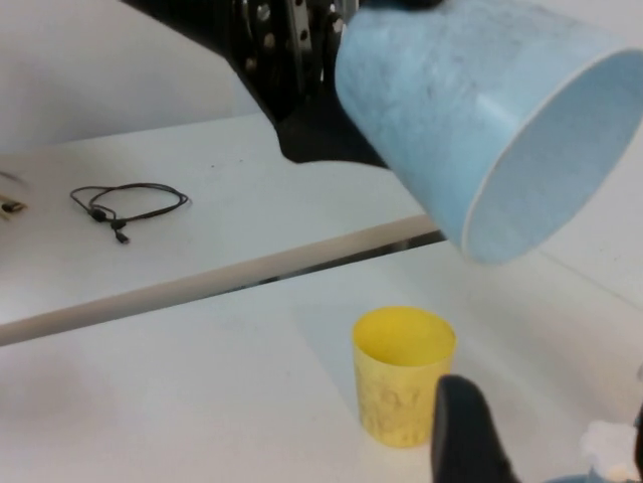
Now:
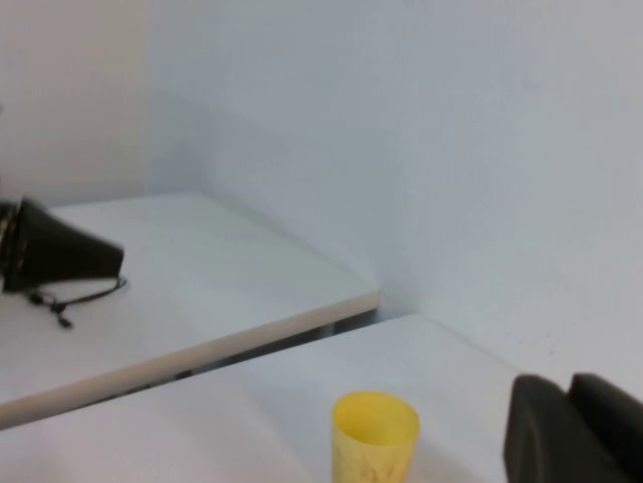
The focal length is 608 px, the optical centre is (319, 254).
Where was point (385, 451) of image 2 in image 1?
[406, 372]
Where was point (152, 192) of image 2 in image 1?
[235, 114]
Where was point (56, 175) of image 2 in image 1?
[138, 98]
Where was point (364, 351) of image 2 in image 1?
[425, 269]
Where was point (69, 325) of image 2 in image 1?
[126, 240]
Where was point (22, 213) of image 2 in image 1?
moved
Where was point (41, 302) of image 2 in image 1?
[103, 219]
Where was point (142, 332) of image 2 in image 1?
[194, 248]
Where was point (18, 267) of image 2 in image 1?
moved
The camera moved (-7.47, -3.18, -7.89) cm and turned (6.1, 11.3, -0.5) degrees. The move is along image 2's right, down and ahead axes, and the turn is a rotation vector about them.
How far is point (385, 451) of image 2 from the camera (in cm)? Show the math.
Match in image 1: (406, 372)
Lens distortion: small
Without the rotation = (406, 372) rotated by (-6.1, -11.3, 0.5) degrees = (285, 440)
Parallax in x = 285 - 385 = -100 px
Pixels from centre = 285 - 319 = -34 px
Depth = (focal length × move right - pixels from centre × move ahead) / parallax = (608 × (-7.47) - (-34) × (-7.89)) / (-100) = (-4541.76 - 268.26) / (-100) = -4810.02 / (-100) = 48.1 cm
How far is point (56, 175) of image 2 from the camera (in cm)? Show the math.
Match in image 1: (138, 98)
Lens distortion: small
Without the rotation = (138, 98) rotated by (-6.1, -11.3, 0.5) degrees = (4, 153)
Parallax in x = 4 - 56 = -52 px
Pixels from centre = 4 - 319 = -315 px
Depth = (focal length × move right - pixels from centre × move ahead) / parallax = (608 × (-7.47) - (-315) × (-7.89)) / (-52) = (-4541.76 - 2485.35) / (-52) = -7027.11 / (-52) = 135.1 cm
